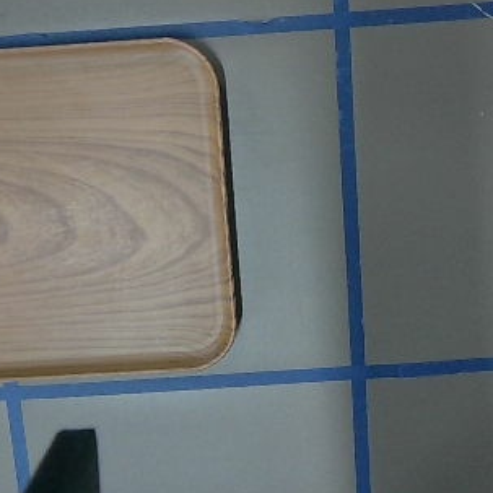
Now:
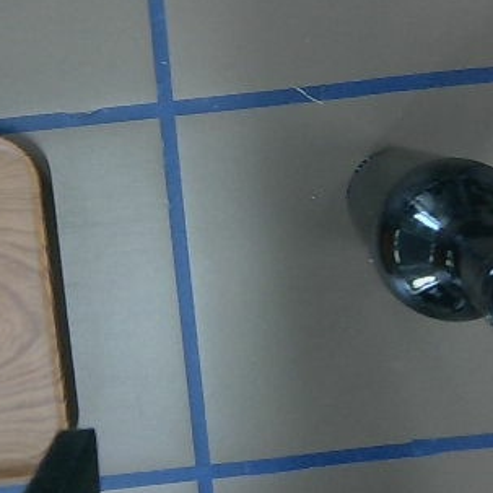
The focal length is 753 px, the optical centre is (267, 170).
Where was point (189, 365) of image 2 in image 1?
[349, 271]
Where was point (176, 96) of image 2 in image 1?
[352, 8]
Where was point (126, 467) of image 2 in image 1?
[284, 365]
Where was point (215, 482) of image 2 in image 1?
[369, 382]
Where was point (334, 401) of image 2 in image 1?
[486, 311]
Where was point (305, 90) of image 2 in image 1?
[481, 6]
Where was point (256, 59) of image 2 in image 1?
out of view
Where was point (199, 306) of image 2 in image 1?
[362, 215]
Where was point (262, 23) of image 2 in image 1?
out of view
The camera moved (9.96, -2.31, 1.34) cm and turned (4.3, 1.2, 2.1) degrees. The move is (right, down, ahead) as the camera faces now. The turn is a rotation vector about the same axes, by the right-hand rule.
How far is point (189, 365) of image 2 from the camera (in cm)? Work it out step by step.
Match in image 1: (349, 271)
Lens distortion: small
Corrected for the turn = (349, 271) rotated by (-4.3, -1.2, -2.1) degrees = (339, 326)
Disparity in x = 339 - 189 = 150 px
Pixels from centre = 339 - 267 = 72 px
Depth = (focal length * move right - pixels from centre * move ahead) / disparity = (753 * 9.96 - 72 * 1.34) / 150 = (7499.88 - 96.48) / 150 = 7403.4 / 150 = 49.4 cm
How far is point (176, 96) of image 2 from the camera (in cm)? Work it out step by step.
Match in image 1: (352, 8)
Lens distortion: small
Corrected for the turn = (352, 8) rotated by (-4.3, -1.2, -2.1) degrees = (330, 64)
Disparity in x = 330 - 176 = 154 px
Pixels from centre = 330 - 267 = 63 px
Depth = (focal length * move right - pixels from centre * move ahead) / disparity = (753 * 9.96 - 63 * 1.34) / 154 = (7499.88 - 84.42) / 154 = 7415.46 / 154 = 48.2 cm
